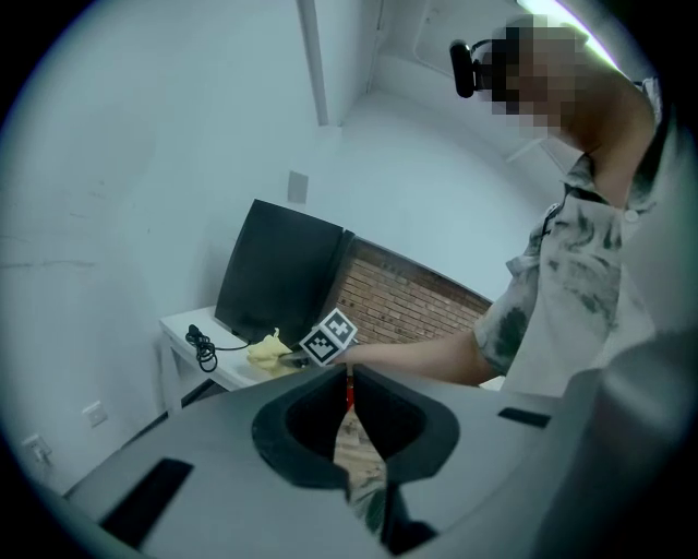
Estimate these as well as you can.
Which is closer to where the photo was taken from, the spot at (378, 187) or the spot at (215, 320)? The spot at (215, 320)
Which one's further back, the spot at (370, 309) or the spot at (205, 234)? The spot at (370, 309)
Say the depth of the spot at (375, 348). Around 316 mm
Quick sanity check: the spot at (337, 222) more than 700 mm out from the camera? Yes
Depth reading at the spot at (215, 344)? Around 416 mm
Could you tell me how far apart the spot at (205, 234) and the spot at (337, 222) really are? Around 892 mm
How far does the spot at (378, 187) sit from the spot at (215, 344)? Around 1443 mm
